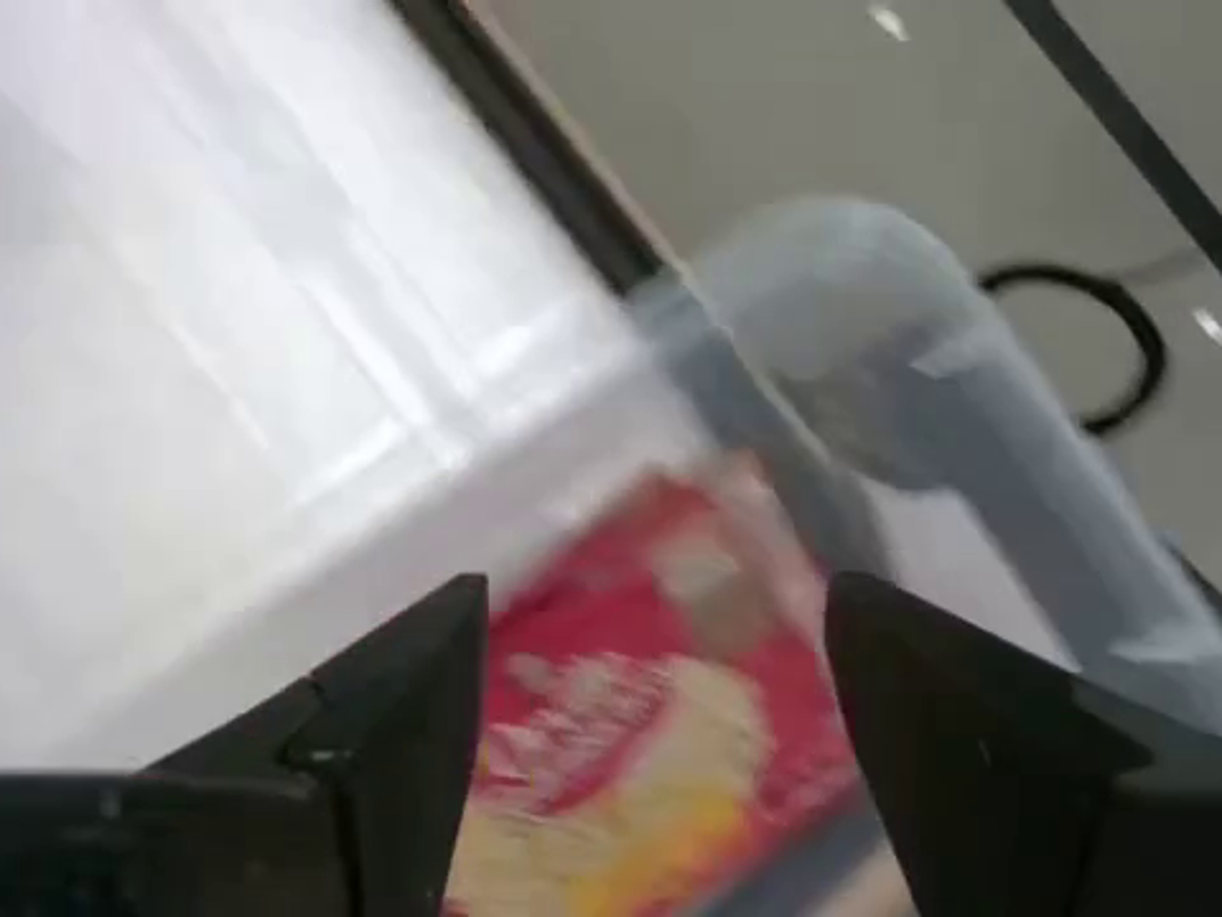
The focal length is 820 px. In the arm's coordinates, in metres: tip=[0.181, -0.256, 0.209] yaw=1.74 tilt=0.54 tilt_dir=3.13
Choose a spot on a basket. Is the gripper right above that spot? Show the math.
Basket: pixel (905, 355)
Going straight down, the gripper lands at: (548, 603)
Offset right in the picture ≈ 0.079 m
Offset up in the picture ≈ 0.061 m
Picture right, in the arm's axes = (cos(yaw), sin(yaw)) = (cos(1.74), sin(1.74)) = (-0.168, 0.986)
Picture up, in the arm's axes = (-sin(yaw), cos(yaw)) = (-0.986, -0.168)
Move = offset right × picture right + offset up × picture up = 0.079 × (-0.168, 0.986) + 0.061 × (-0.986, -0.168) = (-0.073, 0.068) m
Goal = tip + move = (0.181, -0.256) + (-0.073, 0.068) = (0.108, -0.188) m
Length of the move = √((-0.073)² + 0.068²) = 0.100 m
Lined up (within 0.02 m)? 0.100 ≥ 0.02, so no
